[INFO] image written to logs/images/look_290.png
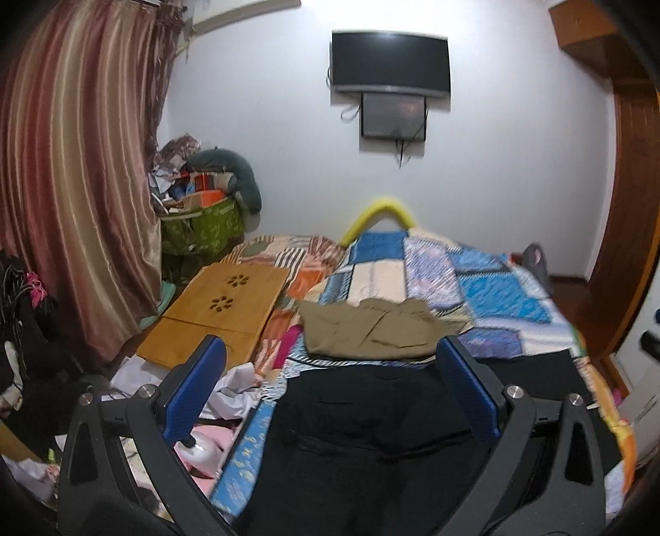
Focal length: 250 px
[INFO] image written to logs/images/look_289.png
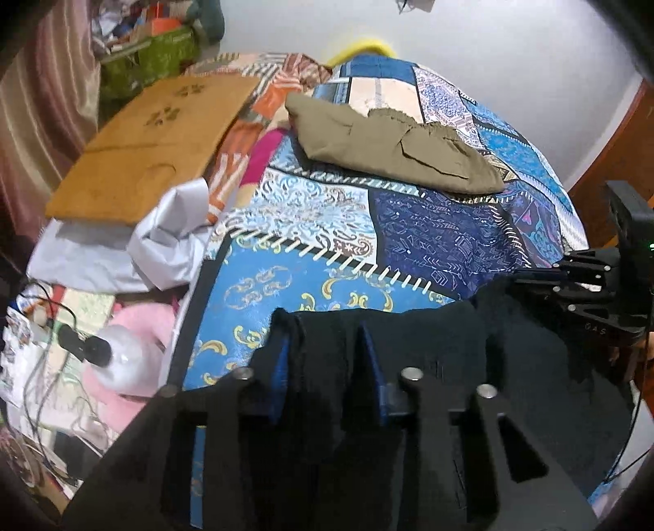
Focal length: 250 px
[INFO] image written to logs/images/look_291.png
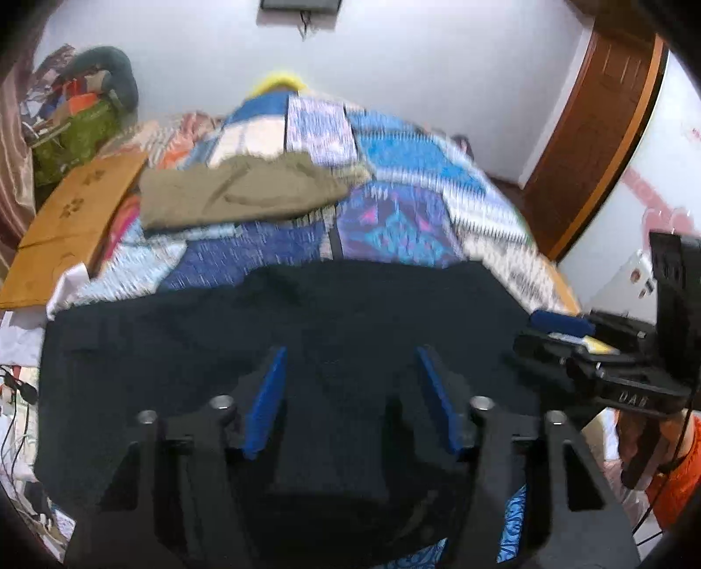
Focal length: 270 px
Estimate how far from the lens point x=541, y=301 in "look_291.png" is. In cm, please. 38
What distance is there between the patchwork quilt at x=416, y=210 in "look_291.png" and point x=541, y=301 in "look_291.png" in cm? 27
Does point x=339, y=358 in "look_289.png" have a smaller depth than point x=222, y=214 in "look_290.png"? yes
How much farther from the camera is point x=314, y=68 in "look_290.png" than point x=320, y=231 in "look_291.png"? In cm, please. 90
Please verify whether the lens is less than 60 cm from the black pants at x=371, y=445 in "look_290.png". yes
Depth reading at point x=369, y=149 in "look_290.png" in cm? 148
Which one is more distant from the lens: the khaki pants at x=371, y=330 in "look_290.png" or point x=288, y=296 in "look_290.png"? point x=288, y=296 in "look_290.png"
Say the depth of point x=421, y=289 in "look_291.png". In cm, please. 23
